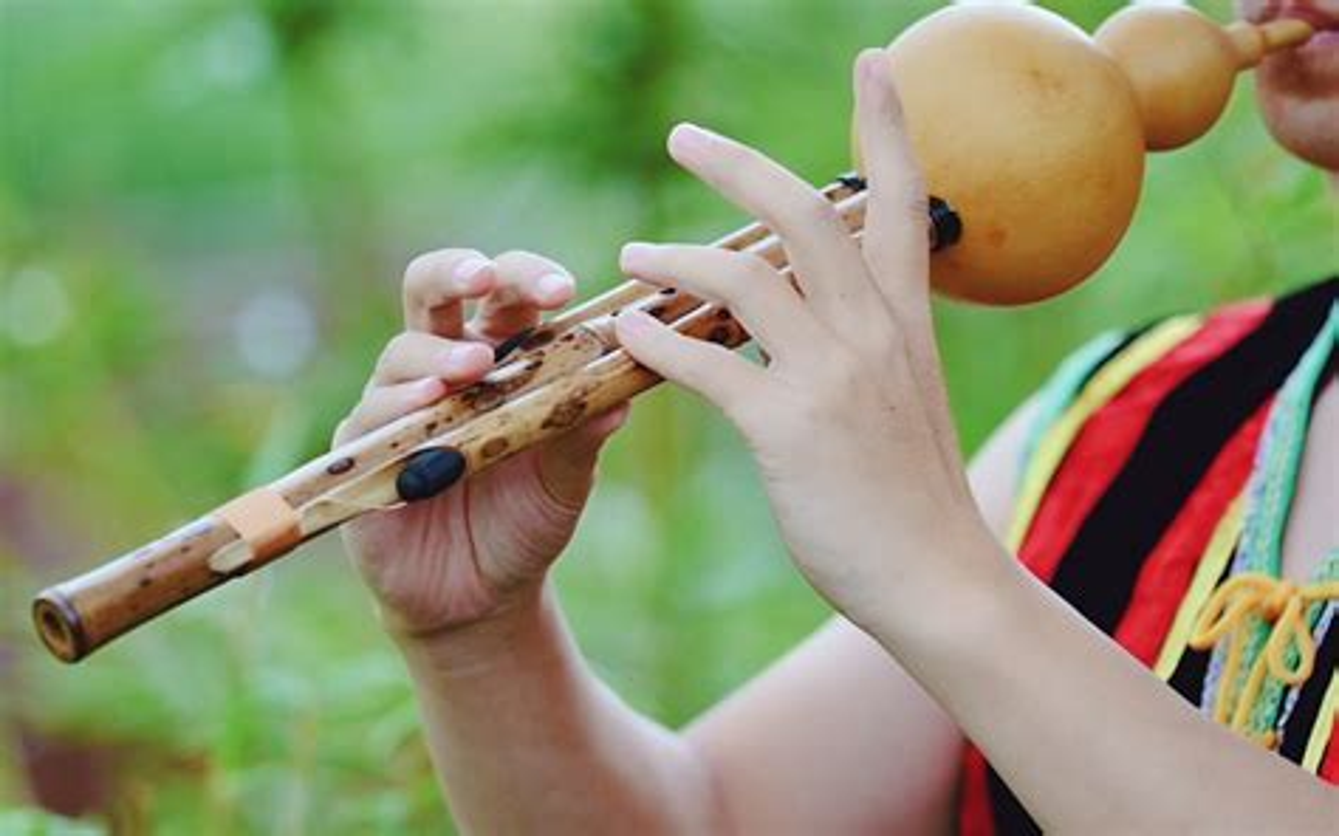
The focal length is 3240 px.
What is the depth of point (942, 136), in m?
1.107
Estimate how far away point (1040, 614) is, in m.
1.014
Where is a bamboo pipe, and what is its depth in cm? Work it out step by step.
Location: (391, 453)
Edge pixels: (46, 639), (860, 216)
Span in pixels = sqrt((860 - 46)^2 + (639 - 216)^2) = 917 px
Physical span: about 29.0 cm
Distance from the camera = focal length * physical span / span in pixels = 3240 * 29.0 / 917 = 102.5 cm
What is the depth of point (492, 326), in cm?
116.9
